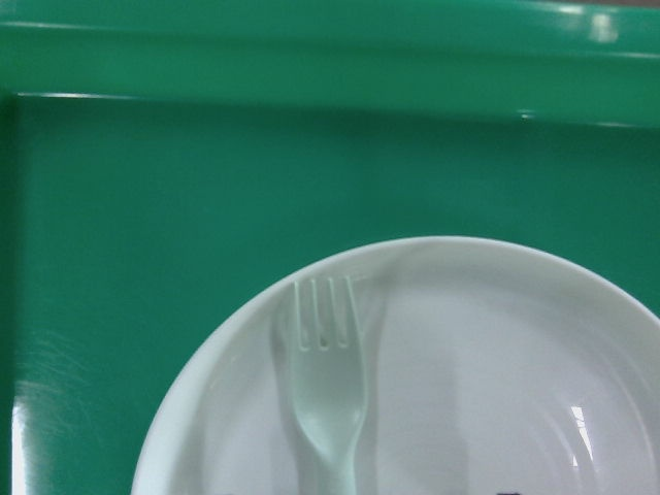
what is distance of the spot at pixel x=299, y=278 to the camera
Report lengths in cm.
Roughly 15.3 cm.
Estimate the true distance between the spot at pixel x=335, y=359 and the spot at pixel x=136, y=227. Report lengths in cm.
Around 7.8 cm, point to point.
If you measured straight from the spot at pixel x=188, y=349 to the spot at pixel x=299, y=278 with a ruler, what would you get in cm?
That's roughly 4.5 cm.
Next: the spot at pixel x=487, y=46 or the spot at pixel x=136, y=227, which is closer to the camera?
The spot at pixel x=487, y=46 is closest.
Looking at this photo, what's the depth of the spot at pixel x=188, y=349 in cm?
Depth: 16.0 cm.
